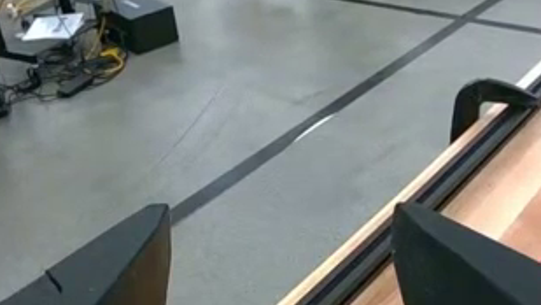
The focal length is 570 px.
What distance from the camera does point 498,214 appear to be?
1.599 ft

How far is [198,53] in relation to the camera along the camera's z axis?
2.984 metres

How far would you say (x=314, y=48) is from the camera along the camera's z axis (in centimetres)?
291.3

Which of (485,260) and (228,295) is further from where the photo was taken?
(228,295)

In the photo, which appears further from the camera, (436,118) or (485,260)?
(436,118)

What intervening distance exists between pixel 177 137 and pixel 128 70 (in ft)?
2.586

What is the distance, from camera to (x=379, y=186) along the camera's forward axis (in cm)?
190.7

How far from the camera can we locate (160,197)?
196.3 cm

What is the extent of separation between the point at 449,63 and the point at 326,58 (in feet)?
1.868

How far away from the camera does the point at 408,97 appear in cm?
240.3

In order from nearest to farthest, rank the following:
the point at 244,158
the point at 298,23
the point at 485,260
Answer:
the point at 485,260 → the point at 244,158 → the point at 298,23

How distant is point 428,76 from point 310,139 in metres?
0.710

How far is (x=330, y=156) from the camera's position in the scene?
208.3 centimetres

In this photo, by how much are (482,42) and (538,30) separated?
0.311 m

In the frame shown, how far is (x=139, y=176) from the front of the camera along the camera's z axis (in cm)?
207.8

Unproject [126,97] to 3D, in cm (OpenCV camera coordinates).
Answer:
(-68.2, -26.2, 263.7)

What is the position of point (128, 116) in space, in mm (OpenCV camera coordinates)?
(-633, -161, 2484)

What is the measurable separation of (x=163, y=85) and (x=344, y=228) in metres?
1.338

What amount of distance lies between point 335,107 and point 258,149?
425 mm

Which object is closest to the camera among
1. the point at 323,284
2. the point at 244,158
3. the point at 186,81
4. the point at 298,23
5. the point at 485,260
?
the point at 485,260

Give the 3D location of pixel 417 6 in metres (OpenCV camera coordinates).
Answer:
(0.844, -0.847, 3.292)

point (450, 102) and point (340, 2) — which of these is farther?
point (340, 2)

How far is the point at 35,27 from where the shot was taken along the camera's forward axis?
3144 millimetres
